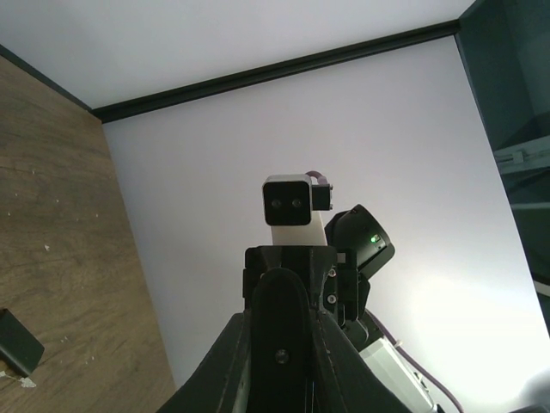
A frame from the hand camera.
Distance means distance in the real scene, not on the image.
how far between pixel (111, 371) and pixel (231, 330)
0.532 metres
Figure out whether pixel (161, 13) or pixel (454, 248) is nearer the camera.
Pixel (161, 13)
Please compute the straight-line distance between pixel (161, 13) and pixel (56, 311).
0.469 metres
quick q: pixel (56, 311) under 0.66 metres from the cam? (yes/no)
Yes
Which is farther away in this picture, pixel (231, 330) or pixel (151, 163)?
Pixel (151, 163)
How far away from the viewer does pixel (111, 371) sit?
0.501 metres
From this vantage point, how far off is pixel (100, 199)?
0.644 metres
